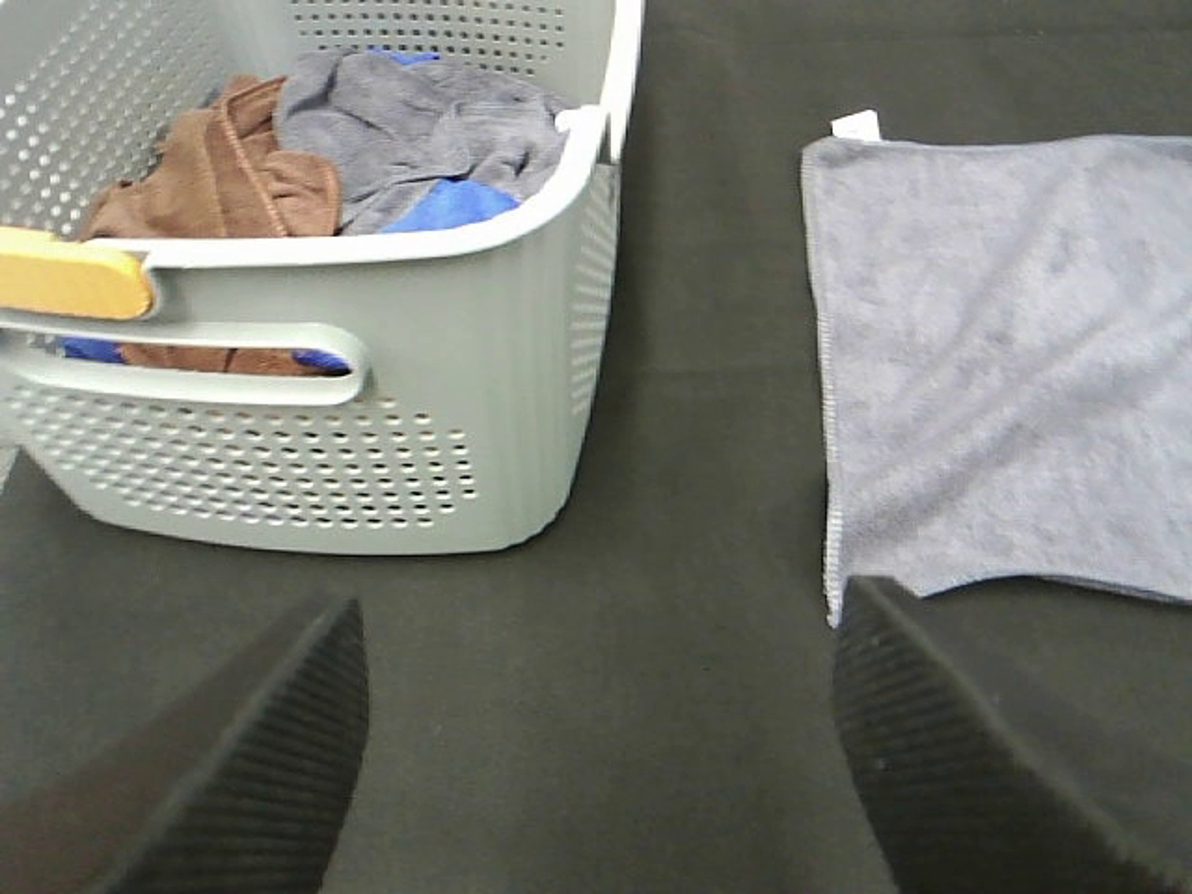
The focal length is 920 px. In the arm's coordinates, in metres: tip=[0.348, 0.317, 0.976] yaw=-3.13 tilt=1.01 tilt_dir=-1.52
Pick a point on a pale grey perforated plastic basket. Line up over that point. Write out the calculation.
Pale grey perforated plastic basket: pixel (440, 447)
Spot straight below the gripper: below the image
Gap right in the image ≈ -0.059 m
Gap up in the image ≈ 0.140 m
Image right, in the arm's axes = (cos(yaw), sin(yaw)) = (cos(-3.13), sin(-3.13)) = (-1.000, -0.012)
Image up, in the arm's axes = (-sin(yaw), cos(yaw)) = (0.012, -1.000)
Move = gap right · image right + gap up · image up = -0.059 · (-1.000, -0.012) + 0.140 · (0.012, -1.000) = (0.061, -0.139) m
New position = tip + move = (0.348, 0.317) + (0.061, -0.139) = (0.409, 0.178) m
Distance to move = √(0.061² + (-0.139)²) = 0.152 m
Lined up already (within 0.02 m)? 0.152 ≥ 0.02, so no
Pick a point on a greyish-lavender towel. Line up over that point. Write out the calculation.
Greyish-lavender towel: pixel (1002, 287)
Spot straight below the gripper: below the image
Gap right in the image ≈ 0.213 m
Gap up in the image ≈ 0.305 m
Image right, in the arm's axes = (cos(yaw), sin(yaw)) = (cos(-3.13), sin(-3.13)) = (-1.000, -0.012)
Image up, in the arm's axes = (-sin(yaw), cos(yaw)) = (0.012, -1.000)
Move = gap right · image right + gap up · image up = 0.213 · (-1.000, -0.012) + 0.305 · (0.012, -1.000) = (-0.209, -0.308) m
New position = tip + move = (0.348, 0.317) + (-0.209, -0.308) = (0.139, 0.009) m
Distance to move = √((-0.209)² + (-0.308)²) = 0.372 m
Lined up already (within 0.02 m)? 0.372 ≥ 0.02, so no
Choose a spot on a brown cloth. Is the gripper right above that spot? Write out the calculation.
Brown cloth: pixel (226, 181)
Spot straight below the gripper: below the image
Gap right in the image ≈ -0.191 m
Gap up in the image ≈ 0.325 m
Image right, in the arm's axes = (cos(yaw), sin(yaw)) = (cos(-3.13), sin(-3.13)) = (-1.000, -0.012)
Image up, in the arm's axes = (-sin(yaw), cos(yaw)) = (0.012, -1.000)
Move = gap right · image right + gap up · image up = -0.191 · (-1.000, -0.012) + 0.325 · (0.012, -1.000) = (0.195, -0.323) m
New position = tip + move = (0.348, 0.317) + (0.195, -0.323) = (0.543, -0.006) m
Distance to move = √(0.195² + (-0.323)²) = 0.377 m
Lined up (within 0.02 m)? 0.377 ≥ 0.02, so no
